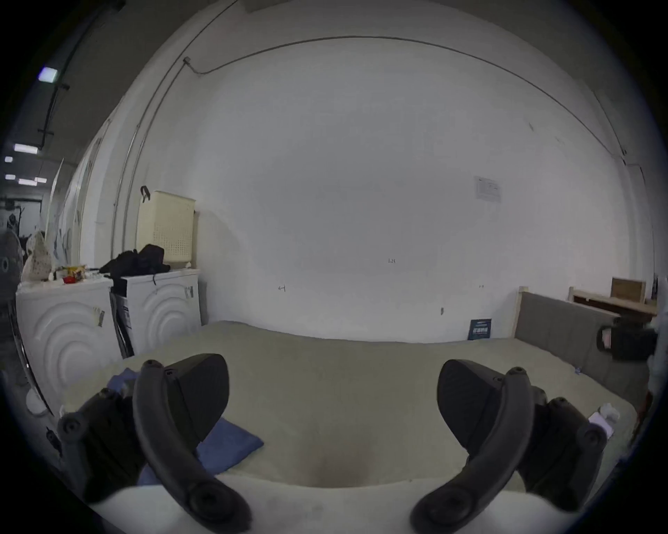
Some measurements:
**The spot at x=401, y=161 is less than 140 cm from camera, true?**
Yes

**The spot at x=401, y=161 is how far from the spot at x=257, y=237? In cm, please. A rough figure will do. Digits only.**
100

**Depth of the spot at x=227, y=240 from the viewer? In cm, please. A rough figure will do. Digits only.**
121

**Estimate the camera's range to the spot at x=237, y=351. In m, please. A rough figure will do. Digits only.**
0.80

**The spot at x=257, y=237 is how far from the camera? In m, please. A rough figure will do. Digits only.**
1.17

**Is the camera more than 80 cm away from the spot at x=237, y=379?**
No

